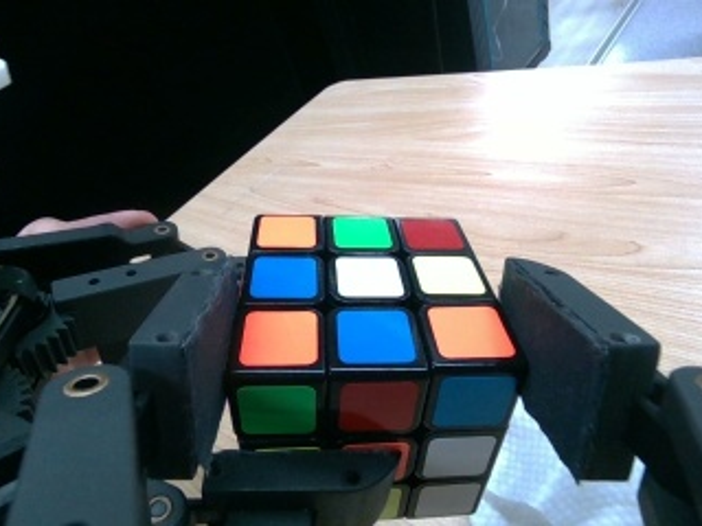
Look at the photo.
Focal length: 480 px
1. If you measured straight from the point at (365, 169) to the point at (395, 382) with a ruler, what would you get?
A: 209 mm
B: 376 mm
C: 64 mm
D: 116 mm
B
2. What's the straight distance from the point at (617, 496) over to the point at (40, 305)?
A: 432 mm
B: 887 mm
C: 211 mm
C
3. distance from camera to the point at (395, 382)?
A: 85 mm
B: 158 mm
A
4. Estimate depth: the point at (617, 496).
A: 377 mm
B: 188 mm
B
